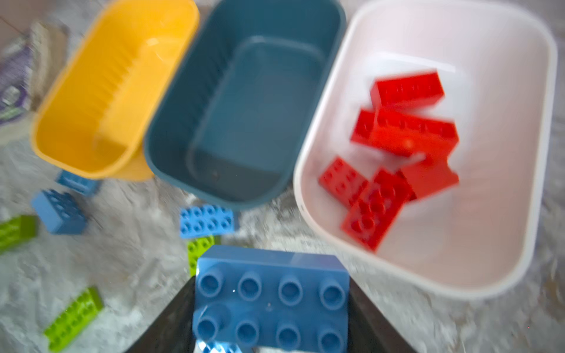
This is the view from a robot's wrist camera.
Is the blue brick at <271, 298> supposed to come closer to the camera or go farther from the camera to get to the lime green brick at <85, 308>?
farther
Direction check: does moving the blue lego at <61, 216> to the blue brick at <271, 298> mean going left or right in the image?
right
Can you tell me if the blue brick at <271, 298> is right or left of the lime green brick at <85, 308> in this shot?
right
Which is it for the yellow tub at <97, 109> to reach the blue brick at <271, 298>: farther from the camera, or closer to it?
closer
